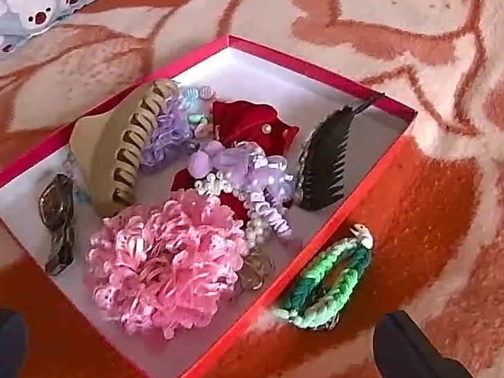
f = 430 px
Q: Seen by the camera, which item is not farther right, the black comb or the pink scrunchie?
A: The pink scrunchie.
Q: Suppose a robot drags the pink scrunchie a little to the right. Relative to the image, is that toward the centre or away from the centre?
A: Toward the centre.
